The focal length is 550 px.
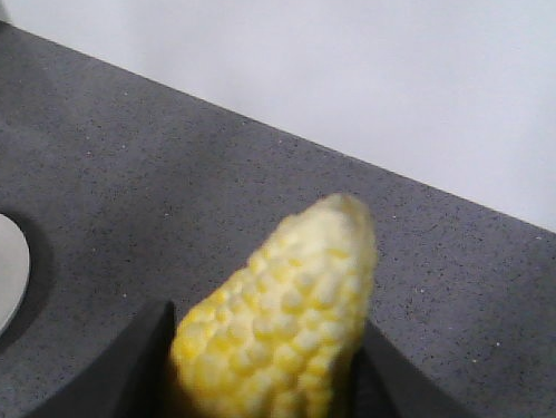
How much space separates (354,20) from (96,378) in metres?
0.441

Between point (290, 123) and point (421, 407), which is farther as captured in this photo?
point (290, 123)

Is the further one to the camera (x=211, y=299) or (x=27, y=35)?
(x=27, y=35)

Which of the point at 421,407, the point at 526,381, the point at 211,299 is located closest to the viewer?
the point at 421,407

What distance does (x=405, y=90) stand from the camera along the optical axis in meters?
0.499

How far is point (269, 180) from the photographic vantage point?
602 mm

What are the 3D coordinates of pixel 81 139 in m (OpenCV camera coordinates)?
(-0.243, -0.086, 0.676)

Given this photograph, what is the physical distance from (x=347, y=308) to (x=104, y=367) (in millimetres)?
40

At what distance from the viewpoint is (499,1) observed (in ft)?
1.292

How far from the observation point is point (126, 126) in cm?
68.0

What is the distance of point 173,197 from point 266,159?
0.368ft

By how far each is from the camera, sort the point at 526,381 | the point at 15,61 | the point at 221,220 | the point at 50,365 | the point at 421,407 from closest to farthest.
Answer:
the point at 421,407
the point at 526,381
the point at 50,365
the point at 221,220
the point at 15,61

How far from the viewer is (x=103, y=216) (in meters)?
0.602

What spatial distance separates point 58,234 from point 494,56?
458 millimetres

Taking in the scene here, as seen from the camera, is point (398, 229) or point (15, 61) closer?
point (398, 229)

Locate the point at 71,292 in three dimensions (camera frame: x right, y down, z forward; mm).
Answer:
(-207, 84, 550)

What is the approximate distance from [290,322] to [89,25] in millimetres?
719

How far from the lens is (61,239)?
59.1 cm

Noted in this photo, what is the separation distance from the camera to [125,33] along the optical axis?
0.682m

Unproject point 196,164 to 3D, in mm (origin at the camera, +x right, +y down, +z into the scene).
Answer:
(-93, -51, 629)

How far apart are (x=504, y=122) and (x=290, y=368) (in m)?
0.431

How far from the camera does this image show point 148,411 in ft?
0.301

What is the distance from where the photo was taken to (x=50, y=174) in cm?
65.0
